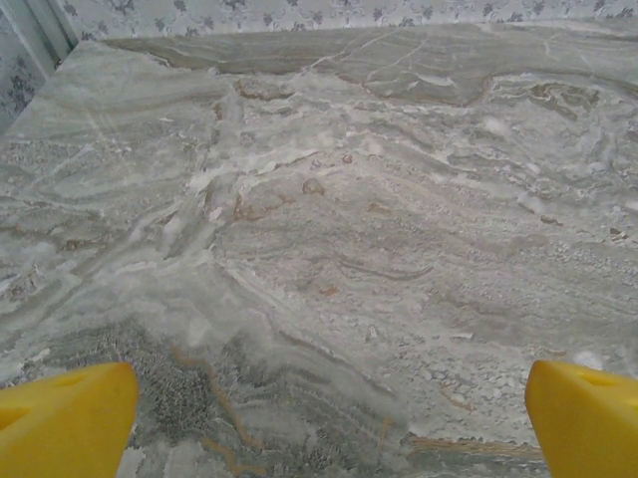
The camera sees pixel column 610, row 43 at a depth of 34.4 centimetres.
The picture puts pixel column 162, row 15 at a depth of 40.2 centimetres.
In camera coordinates, pixel column 572, row 379 has a depth of 7.7 centimetres.
